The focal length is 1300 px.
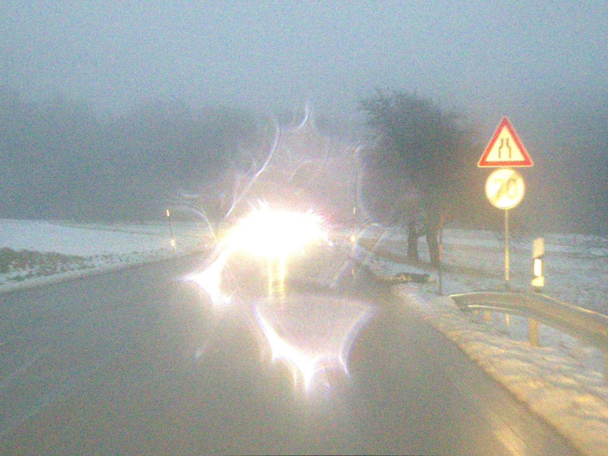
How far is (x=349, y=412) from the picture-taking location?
984 cm

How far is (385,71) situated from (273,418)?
9887 millimetres

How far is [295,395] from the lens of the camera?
10.8 metres

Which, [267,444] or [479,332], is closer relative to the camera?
[267,444]

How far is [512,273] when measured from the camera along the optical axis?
14736 mm

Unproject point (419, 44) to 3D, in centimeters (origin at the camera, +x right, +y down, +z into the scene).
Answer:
(166, -261, 1865)

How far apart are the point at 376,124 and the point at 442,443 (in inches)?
426

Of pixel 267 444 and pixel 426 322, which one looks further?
pixel 426 322

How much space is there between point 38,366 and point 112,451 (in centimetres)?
482

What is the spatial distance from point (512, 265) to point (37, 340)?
18.8 feet

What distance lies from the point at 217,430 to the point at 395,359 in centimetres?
449

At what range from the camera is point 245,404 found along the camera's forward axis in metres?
10.2

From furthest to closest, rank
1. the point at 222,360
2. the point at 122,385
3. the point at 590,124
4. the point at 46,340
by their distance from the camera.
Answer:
the point at 590,124, the point at 46,340, the point at 222,360, the point at 122,385

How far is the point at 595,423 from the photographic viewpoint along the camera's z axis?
28.7ft

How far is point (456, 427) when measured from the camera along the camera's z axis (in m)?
9.17

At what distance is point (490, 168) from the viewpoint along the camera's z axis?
1877 cm

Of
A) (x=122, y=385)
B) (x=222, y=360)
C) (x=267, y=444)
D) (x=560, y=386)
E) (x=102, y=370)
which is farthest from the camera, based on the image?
(x=222, y=360)

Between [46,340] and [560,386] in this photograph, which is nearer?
[560,386]

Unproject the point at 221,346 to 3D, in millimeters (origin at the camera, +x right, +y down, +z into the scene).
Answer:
(-930, 1325, 14694)

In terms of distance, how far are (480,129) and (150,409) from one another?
9.89m

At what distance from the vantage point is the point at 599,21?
1838cm

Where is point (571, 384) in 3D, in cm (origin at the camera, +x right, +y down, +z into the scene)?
(223, 130, 1083)

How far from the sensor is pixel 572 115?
18456 mm
